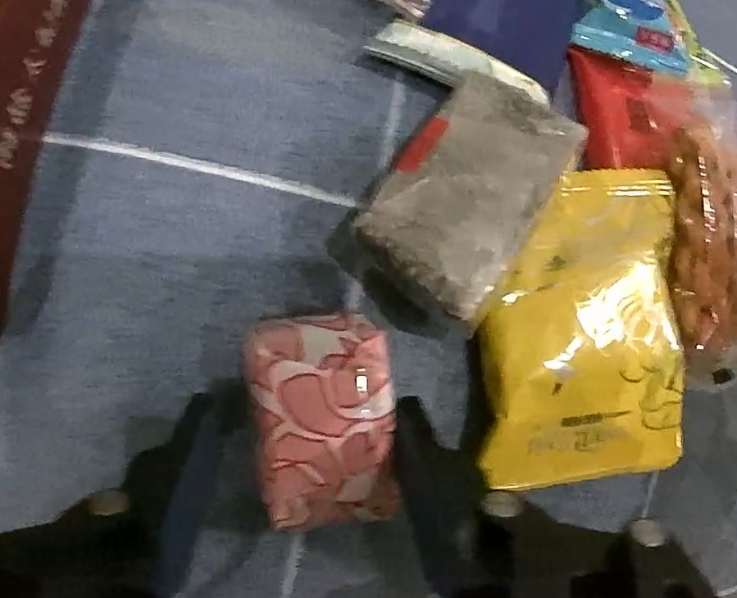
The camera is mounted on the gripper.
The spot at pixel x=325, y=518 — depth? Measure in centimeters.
11.0 cm.
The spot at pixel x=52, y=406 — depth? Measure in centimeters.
11.3 cm.
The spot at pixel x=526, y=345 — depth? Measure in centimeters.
12.7 cm.
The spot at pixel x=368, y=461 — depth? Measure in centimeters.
11.0 cm.
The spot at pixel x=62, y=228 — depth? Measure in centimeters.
11.6 cm.
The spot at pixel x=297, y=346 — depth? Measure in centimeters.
11.0 cm.
